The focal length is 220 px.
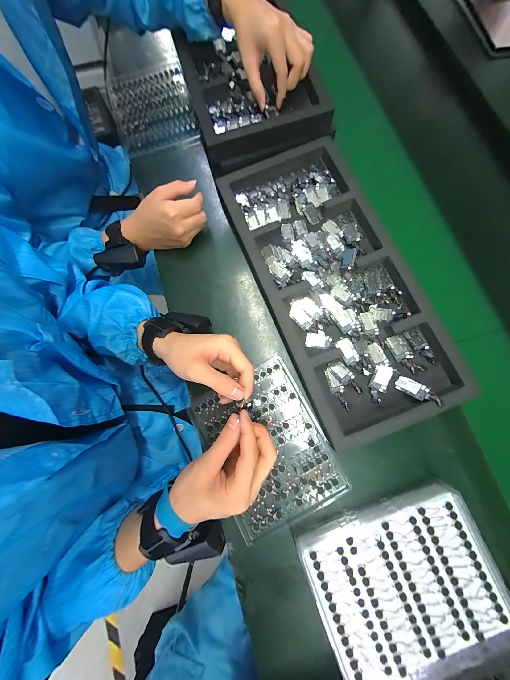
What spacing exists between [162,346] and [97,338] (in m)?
0.091

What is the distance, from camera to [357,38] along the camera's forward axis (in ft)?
2.076

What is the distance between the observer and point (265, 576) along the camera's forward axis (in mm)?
307

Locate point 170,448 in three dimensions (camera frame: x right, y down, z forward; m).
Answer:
(-0.164, 0.211, 0.423)

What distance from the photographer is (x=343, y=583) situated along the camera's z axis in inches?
10.74

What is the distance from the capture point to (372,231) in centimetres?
36.0

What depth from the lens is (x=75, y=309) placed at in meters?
0.305

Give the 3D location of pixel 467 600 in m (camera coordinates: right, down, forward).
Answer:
(0.255, 0.312, 0.263)

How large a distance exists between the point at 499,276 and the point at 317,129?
0.522 metres

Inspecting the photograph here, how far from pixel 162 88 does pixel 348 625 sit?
3.135 ft

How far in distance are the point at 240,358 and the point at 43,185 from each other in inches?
17.89

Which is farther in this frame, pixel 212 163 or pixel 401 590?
pixel 212 163

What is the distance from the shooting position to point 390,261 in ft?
1.138

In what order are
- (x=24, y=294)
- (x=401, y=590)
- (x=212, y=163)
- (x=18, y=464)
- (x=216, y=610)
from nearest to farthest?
(x=18, y=464) < (x=24, y=294) < (x=401, y=590) < (x=212, y=163) < (x=216, y=610)

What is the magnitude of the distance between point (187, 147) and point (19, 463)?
55.0 cm

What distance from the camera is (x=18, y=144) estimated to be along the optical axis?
310 millimetres

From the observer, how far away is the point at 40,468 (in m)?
0.189

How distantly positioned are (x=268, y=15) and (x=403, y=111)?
0.616 metres

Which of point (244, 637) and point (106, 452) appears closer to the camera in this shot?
point (106, 452)

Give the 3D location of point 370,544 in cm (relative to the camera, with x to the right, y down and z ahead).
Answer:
(14.6, 25.9, 27.8)

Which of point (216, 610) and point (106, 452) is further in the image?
point (216, 610)

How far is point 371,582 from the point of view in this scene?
270 millimetres

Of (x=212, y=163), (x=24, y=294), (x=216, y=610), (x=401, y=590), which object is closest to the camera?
(x=24, y=294)
